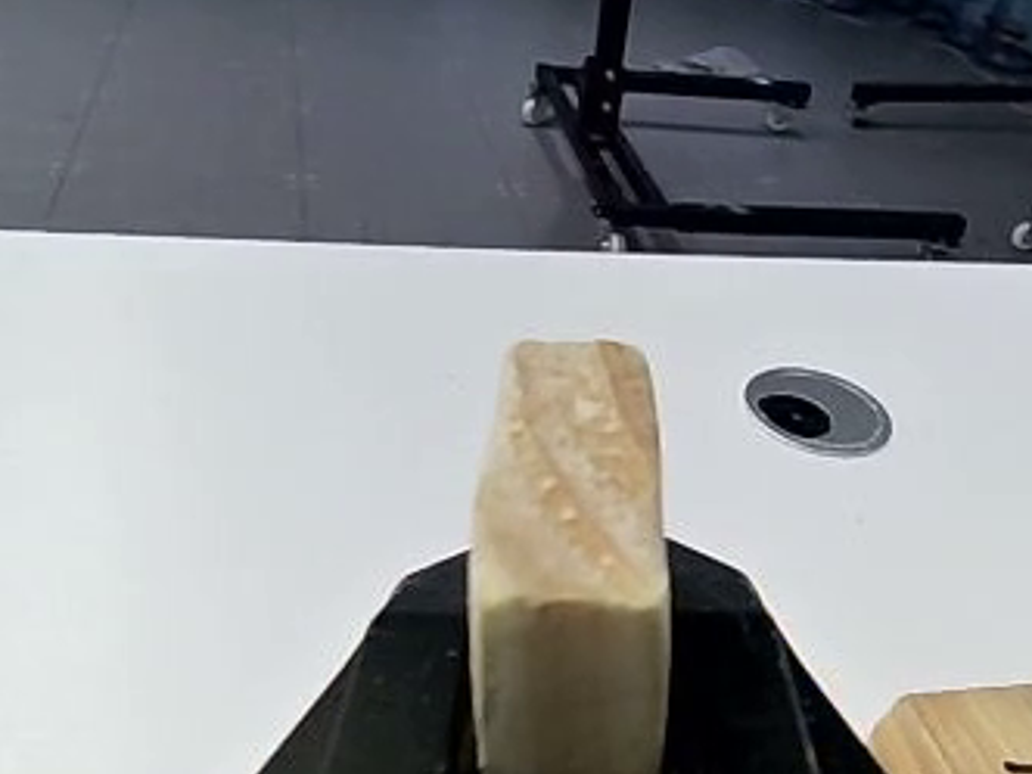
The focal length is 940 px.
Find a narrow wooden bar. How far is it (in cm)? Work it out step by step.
Location: (570, 483)
Edge pixels: (464, 751), (659, 755)
Span in pixels = √((659 − 464)² + (755 − 751)²) = 195 px
True span ≈ 1.3 cm
Distance from the camera = focal length × true span / span in pixels = 940 × 1.3 / 195 = 6.3 cm
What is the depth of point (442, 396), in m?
0.351
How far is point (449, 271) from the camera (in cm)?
42.0
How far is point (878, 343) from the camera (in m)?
0.427
